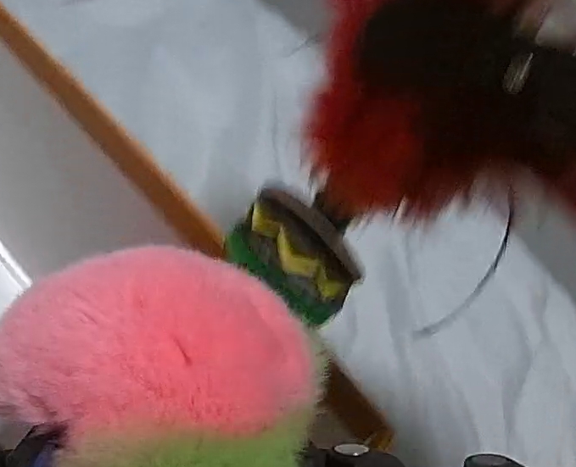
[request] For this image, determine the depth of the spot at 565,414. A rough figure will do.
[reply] Close to 444 mm.
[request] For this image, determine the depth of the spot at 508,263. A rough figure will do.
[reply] Close to 497 mm.
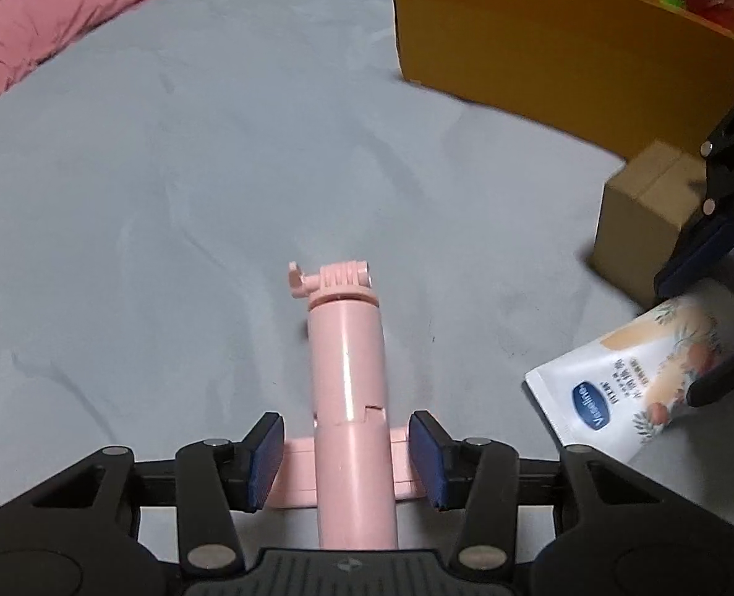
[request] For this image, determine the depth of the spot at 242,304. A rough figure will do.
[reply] Close to 244 mm.
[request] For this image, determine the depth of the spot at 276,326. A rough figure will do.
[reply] Close to 233 mm.
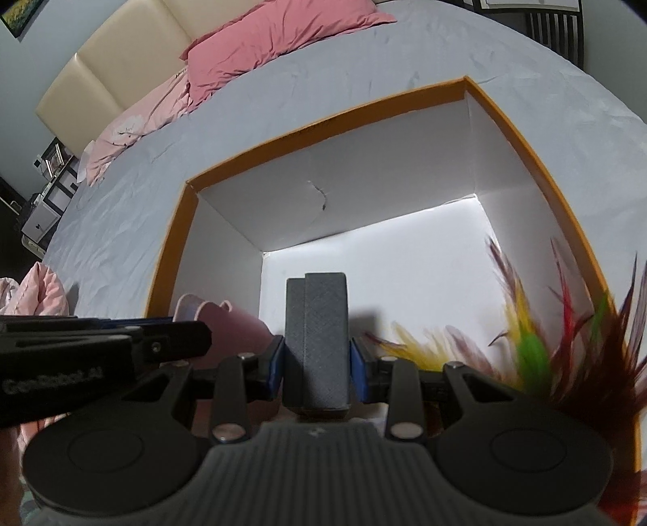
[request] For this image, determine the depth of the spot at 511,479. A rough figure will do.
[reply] Close to 38 mm.
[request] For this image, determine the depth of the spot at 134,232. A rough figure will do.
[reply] Close to 504 mm.
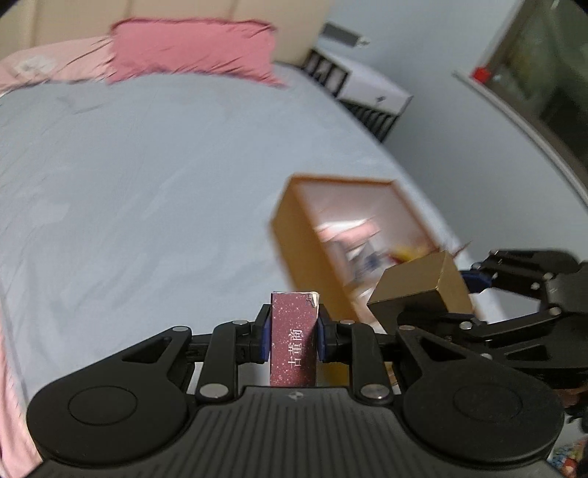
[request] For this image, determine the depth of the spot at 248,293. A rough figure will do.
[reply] Close to 378 mm.
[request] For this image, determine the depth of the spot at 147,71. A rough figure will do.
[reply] Close to 685 mm.
